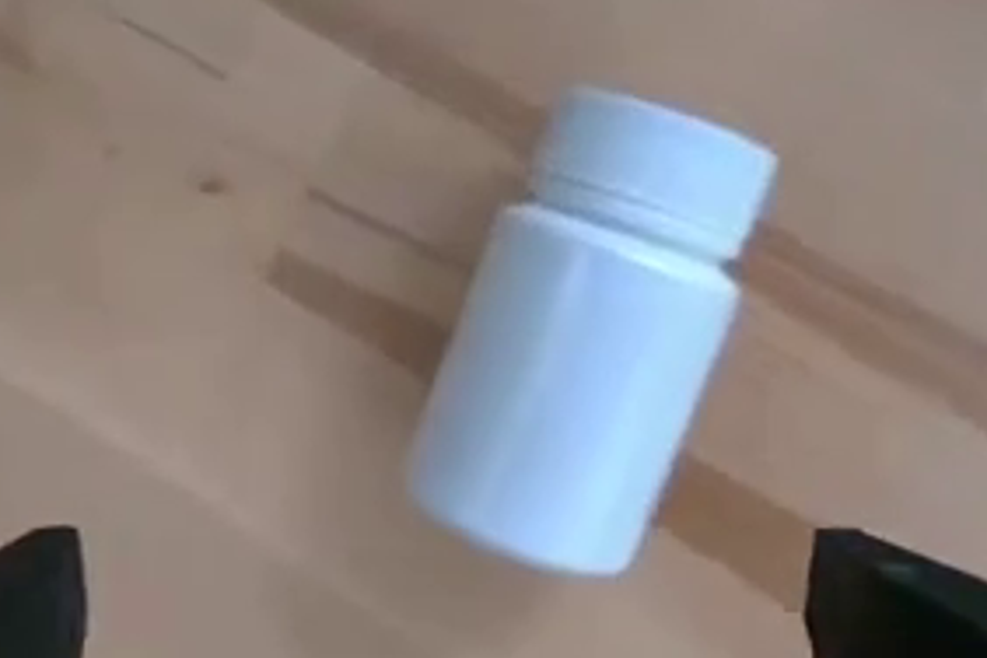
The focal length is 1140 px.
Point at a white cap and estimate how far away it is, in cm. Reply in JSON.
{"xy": [652, 169], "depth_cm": 16.2}
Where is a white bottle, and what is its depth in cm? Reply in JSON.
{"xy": [603, 299], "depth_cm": 16.4}
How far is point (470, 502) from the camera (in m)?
0.17
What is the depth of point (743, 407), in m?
0.20
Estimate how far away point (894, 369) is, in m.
0.19
